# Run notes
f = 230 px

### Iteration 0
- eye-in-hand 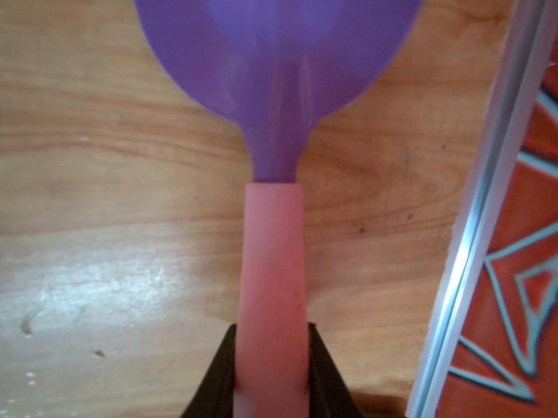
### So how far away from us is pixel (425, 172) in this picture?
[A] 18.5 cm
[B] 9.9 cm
[B]

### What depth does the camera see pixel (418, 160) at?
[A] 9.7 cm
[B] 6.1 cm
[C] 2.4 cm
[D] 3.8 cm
[A]

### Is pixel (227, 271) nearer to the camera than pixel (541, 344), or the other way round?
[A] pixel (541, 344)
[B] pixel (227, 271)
[B]


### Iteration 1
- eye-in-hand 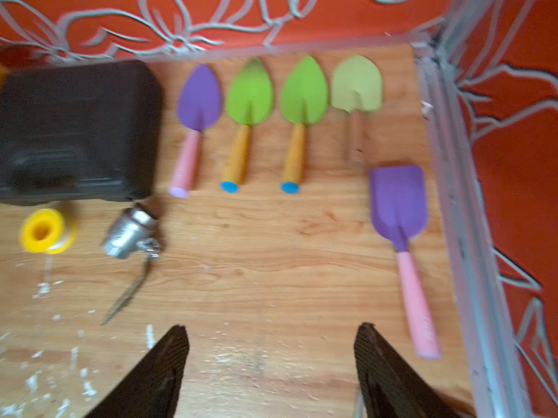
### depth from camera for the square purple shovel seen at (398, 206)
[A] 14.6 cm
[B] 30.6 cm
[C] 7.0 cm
[B]

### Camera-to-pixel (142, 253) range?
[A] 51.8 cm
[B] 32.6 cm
[B]


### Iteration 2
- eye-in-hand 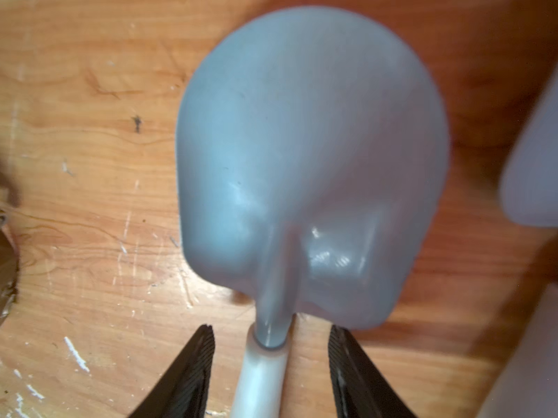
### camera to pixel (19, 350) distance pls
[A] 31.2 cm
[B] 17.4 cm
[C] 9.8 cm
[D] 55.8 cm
[B]

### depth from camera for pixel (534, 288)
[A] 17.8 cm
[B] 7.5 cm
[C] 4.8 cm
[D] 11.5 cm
[B]

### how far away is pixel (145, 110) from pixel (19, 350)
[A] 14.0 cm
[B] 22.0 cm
[B]

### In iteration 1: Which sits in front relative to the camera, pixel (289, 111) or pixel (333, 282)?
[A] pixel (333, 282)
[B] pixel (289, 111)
[A]

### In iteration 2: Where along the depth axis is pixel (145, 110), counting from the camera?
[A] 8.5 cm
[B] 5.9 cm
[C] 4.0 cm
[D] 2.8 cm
[A]


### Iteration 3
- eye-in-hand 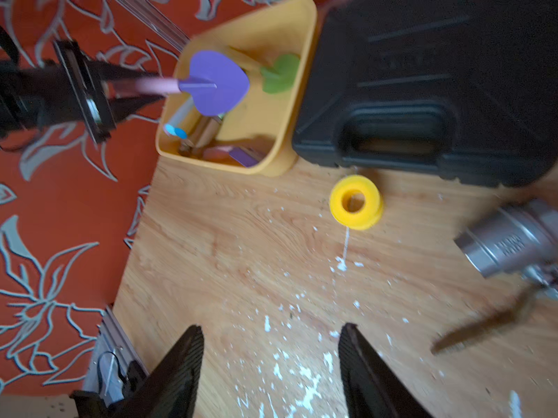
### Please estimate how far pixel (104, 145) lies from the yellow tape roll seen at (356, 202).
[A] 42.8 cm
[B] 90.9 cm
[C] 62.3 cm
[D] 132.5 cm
[C]

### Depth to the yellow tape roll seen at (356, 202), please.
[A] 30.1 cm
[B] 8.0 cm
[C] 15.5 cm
[A]

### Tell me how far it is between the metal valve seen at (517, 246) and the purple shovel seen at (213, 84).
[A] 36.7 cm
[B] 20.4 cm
[A]

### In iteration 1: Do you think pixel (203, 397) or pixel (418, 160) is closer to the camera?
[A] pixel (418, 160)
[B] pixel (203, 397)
[B]

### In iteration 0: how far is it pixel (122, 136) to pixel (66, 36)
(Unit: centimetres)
2.8 cm

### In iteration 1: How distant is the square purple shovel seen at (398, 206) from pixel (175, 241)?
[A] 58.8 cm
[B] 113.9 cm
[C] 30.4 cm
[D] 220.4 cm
[C]

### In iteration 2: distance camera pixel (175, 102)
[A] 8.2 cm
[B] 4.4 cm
[A]

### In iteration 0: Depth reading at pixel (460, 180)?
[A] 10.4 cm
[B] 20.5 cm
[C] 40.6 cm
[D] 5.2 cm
[A]

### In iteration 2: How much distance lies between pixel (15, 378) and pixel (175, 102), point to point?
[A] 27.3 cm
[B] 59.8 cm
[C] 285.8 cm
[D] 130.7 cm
[A]

